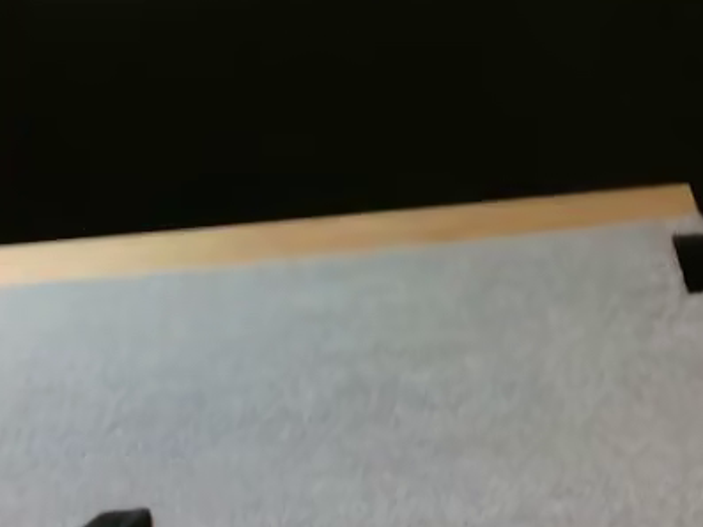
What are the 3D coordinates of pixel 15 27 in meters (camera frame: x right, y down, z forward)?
(-0.396, -0.277, 1.312)

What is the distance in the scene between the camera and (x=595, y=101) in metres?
1.271

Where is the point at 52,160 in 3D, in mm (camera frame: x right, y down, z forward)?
(-372, -128, 1370)

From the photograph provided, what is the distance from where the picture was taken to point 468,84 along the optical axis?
1275mm

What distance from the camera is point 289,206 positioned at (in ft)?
4.420

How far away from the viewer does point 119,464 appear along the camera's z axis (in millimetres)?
653

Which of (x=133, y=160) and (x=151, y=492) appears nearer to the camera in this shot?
(x=151, y=492)

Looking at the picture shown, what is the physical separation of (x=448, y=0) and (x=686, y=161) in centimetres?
33.9

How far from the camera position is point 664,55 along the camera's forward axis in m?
1.249

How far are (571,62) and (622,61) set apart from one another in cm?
5.8

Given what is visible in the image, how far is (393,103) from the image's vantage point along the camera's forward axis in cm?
129.1

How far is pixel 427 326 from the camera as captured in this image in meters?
0.731

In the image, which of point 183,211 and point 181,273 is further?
point 183,211

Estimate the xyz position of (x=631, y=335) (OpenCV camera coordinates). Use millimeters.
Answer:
(183, 47, 700)

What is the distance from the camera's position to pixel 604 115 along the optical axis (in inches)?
50.20

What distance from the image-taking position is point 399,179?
1.319 metres

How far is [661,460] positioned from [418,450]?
140mm

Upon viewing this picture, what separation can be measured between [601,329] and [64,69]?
844 millimetres

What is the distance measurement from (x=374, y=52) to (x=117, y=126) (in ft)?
1.077

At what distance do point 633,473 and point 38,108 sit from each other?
97.2 centimetres
